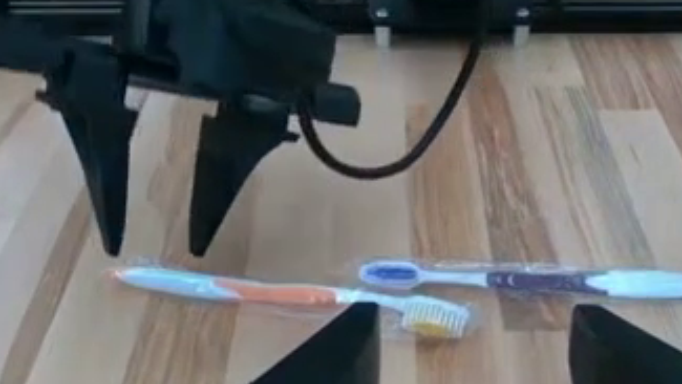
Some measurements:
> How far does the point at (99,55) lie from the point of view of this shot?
0.290 meters, roughly.
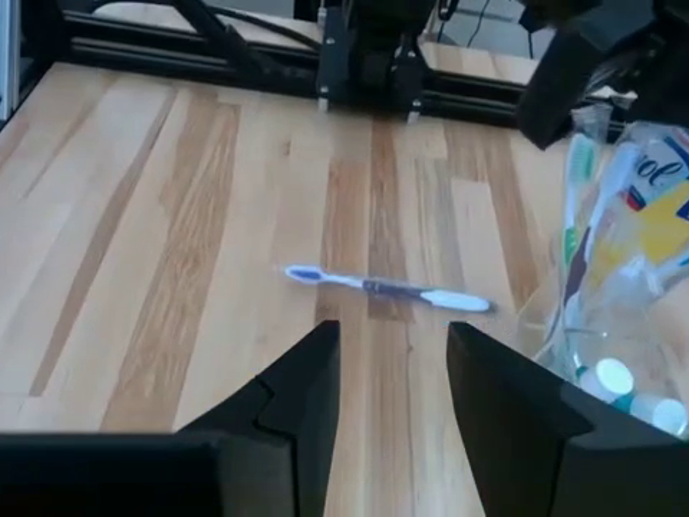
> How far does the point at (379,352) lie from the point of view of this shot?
0.369 meters, roughly.
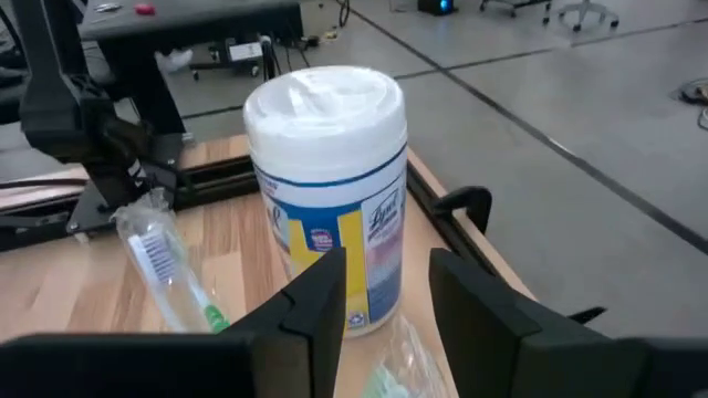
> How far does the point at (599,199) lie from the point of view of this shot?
1.714 meters, roughly.
